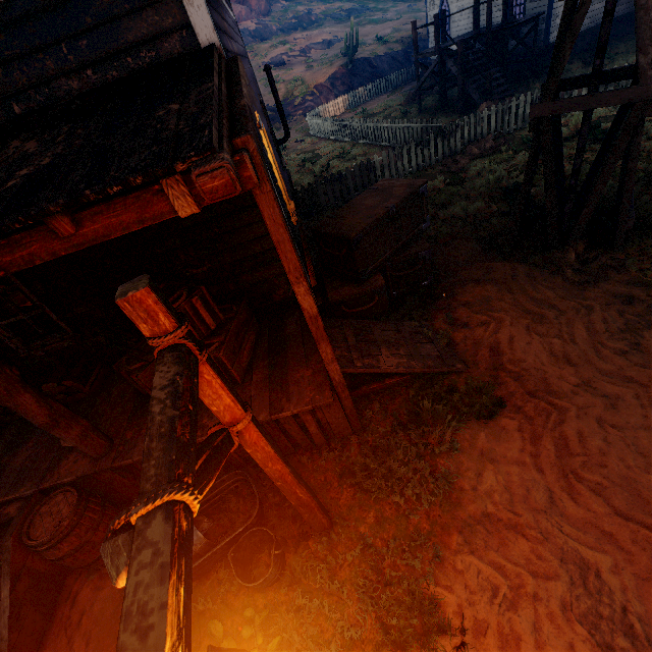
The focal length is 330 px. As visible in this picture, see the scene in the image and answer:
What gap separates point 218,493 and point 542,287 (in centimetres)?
569

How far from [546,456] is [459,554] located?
144 centimetres

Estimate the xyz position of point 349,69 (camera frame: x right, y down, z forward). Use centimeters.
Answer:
(183, -1964, 2498)

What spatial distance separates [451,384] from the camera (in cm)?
432

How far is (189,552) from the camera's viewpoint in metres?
1.03

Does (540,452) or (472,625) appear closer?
(472,625)

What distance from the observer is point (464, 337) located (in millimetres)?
4820

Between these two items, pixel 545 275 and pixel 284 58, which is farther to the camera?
pixel 284 58

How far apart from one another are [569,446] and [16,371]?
5864 millimetres

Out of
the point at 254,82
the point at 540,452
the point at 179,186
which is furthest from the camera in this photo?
the point at 254,82

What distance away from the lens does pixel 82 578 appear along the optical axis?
405 cm

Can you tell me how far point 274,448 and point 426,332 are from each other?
10.4ft

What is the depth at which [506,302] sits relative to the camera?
5023 millimetres

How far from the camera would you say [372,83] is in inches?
910

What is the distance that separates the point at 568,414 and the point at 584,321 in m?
1.63

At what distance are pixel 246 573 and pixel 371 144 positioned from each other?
15936 millimetres

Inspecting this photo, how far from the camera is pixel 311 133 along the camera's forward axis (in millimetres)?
19906

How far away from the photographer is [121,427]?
14.1 feet

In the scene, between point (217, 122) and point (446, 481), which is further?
point (446, 481)

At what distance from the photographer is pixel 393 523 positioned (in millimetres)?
3541

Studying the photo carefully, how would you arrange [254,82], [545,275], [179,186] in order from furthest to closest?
[254,82], [545,275], [179,186]

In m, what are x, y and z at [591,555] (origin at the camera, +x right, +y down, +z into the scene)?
(2.39, 2.07, 2.93)

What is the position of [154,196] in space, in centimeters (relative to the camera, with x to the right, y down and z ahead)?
(-108, -82, 205)
